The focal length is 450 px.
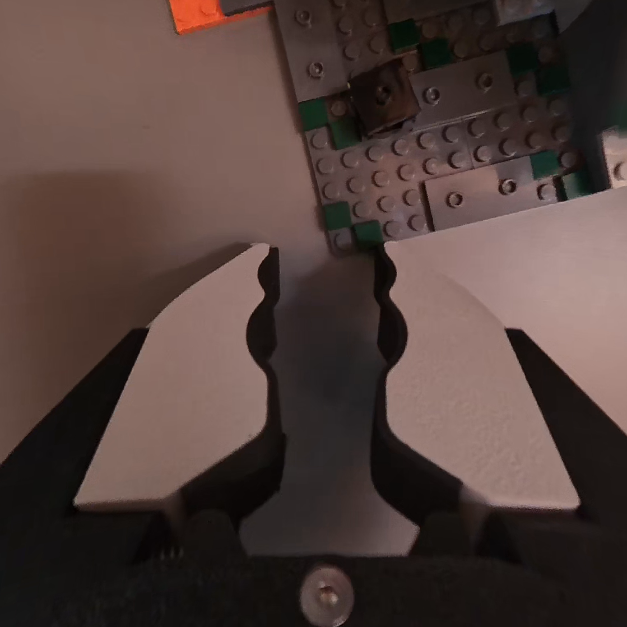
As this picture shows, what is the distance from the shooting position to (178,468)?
0.070 metres

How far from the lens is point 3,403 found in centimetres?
16.2

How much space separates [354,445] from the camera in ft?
0.507

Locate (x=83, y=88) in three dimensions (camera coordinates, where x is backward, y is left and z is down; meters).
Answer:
(-0.145, 0.075, -0.075)

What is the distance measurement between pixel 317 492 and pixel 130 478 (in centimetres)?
10.0

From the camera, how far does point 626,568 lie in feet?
0.188

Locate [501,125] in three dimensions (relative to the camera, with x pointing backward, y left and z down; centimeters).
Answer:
(-13.2, -5.8, -5.8)

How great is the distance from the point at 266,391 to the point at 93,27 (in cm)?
13.9

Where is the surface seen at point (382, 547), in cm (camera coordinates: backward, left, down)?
(-15.9, -2.4, 7.7)

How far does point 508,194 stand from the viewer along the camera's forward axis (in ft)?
0.442

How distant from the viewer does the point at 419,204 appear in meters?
0.140

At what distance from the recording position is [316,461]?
15.7cm

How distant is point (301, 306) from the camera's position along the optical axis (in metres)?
0.150

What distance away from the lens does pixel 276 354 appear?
153mm
